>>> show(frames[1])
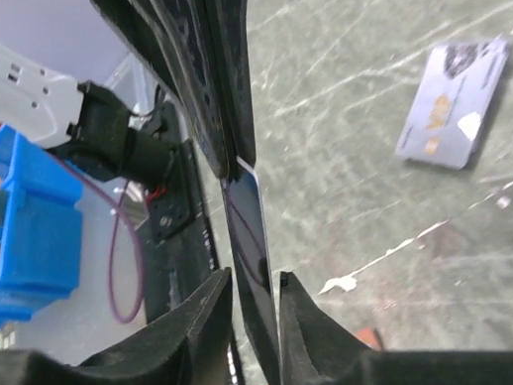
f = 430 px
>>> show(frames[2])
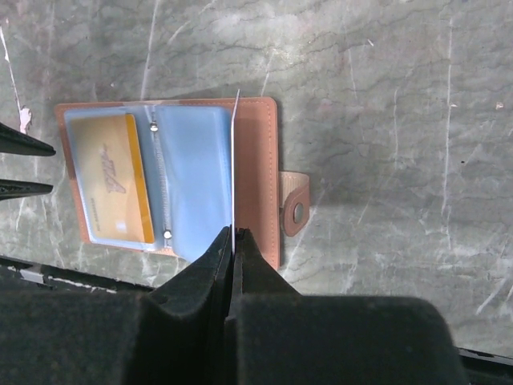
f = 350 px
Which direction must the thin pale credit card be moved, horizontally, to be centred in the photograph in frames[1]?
left
